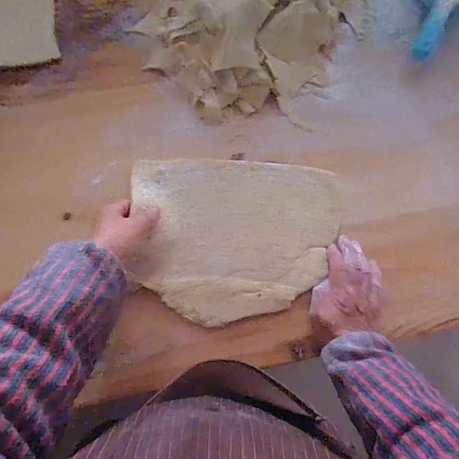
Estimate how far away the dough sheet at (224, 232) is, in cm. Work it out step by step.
Endpoints: (130, 209), (341, 209)
True size ≈ 30.7 cm
Size in pixels = 341 - 130 = 211 px
Focal length ≈ 350 px
Distance from the camera = focal length * true size / size in pixels = 350 * 30.7 / 211 = 50.9 cm
